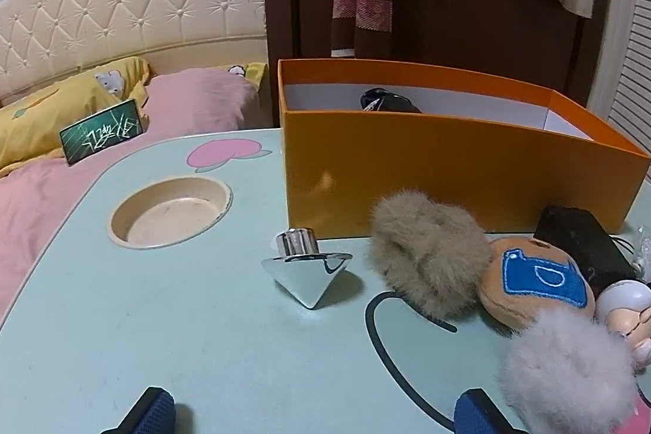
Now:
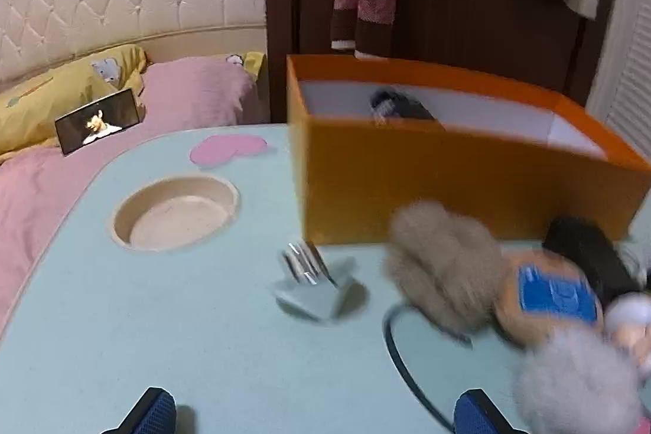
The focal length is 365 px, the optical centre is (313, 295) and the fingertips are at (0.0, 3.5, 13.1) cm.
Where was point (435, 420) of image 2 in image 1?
[421, 410]
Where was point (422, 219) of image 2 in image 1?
[404, 206]
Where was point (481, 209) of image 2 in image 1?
[470, 200]
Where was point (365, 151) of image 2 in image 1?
[344, 139]
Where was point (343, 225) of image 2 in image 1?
[331, 218]
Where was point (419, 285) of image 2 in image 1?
[402, 271]
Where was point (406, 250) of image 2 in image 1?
[387, 236]
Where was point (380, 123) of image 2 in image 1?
[358, 112]
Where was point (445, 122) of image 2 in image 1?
[430, 114]
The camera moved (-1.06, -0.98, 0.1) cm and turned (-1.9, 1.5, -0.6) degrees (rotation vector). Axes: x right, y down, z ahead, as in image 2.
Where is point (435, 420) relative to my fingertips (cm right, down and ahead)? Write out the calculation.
Same point in image 1: (421, 410)
Lens distortion: too large to triangulate
Depth by eye ≈ 11.9 cm
Right of the camera ≈ 4.4 cm
Down from the camera ≈ 4.5 cm
Offset = (right, down, depth) − fingertips = (4.4, 4.5, 11.9) − (0.0, 3.5, 13.1) = (4.4, 1.0, -1.2) cm
Would closing now pinch that exact spot? maybe
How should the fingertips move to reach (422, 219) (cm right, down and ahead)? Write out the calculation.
Same point in image 1: (404, 206)
Lens distortion: small
Without the rotation = (404, 206) rotated by (1.9, -1.5, 0.6) degrees = (396, 195)
Parallax in x = 396 − 422 = -26 px
Pixels from centre = 396 − 313 = 83 px
Depth = (focal length × move right − pixels from centre × move ahead) / parallax = (365 × (-1.06) − 83 × 0.1) / (-26) = (-386.9 − 8.3) / (-26) = -395.2 / (-26) = 15.2 cm
Right of the camera ≈ 4.8 cm
Down from the camera ≈ -3.3 cm
Offset = (right, down, depth) − fingertips = (4.8, -3.3, 15.2) − (0.0, 3.5, 13.1) = (4.8, -6.8, 2.1) cm
Would closing now pinch that exact spot? no
